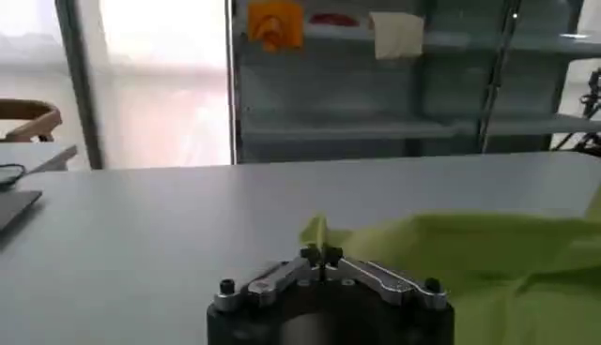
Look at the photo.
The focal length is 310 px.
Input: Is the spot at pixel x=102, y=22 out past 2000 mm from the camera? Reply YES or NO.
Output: NO.
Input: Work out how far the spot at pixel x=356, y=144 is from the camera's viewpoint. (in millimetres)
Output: Roughly 1590 mm.
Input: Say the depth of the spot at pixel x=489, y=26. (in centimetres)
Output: Roughly 150.5 cm.
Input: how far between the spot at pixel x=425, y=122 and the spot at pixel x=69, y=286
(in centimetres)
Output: Roughly 143.2 cm.
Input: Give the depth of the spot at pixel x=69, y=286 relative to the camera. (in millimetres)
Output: Roughly 267 mm.
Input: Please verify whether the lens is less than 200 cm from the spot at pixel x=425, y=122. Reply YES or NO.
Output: YES.
